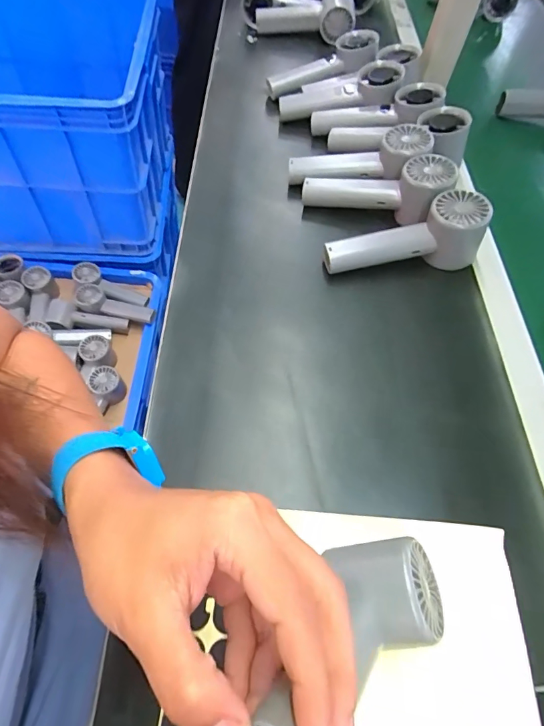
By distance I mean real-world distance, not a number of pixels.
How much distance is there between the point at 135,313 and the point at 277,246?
1.640ft

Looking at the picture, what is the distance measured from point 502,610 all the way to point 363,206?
0.391 m

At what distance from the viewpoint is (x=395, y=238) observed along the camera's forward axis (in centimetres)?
41.9

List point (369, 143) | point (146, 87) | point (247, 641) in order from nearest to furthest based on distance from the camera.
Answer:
point (247, 641), point (369, 143), point (146, 87)

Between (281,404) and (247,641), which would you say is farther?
(281,404)

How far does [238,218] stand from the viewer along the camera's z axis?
0.464 metres

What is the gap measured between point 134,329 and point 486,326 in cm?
67.1

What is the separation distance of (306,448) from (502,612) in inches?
6.62

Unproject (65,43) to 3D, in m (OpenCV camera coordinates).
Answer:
(-0.493, -0.762, 1.012)

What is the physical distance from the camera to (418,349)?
398 mm

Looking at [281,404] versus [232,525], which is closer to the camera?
[232,525]

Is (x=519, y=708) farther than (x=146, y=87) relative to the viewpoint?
No

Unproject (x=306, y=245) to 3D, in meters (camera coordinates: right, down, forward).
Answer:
(0.037, -0.125, 0.454)

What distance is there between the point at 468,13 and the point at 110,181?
2.067 ft

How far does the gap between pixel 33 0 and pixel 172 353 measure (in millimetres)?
1118

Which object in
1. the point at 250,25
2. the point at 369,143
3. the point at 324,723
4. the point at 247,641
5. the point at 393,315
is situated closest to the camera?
the point at 324,723

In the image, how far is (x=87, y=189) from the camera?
0.820m

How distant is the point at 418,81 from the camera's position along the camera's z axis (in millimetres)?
538

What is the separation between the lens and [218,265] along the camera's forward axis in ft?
1.433

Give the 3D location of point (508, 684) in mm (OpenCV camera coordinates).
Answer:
(144, 196, 258)

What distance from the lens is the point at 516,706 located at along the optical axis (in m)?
0.253

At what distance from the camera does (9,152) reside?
0.748m

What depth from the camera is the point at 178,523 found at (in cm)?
16.0
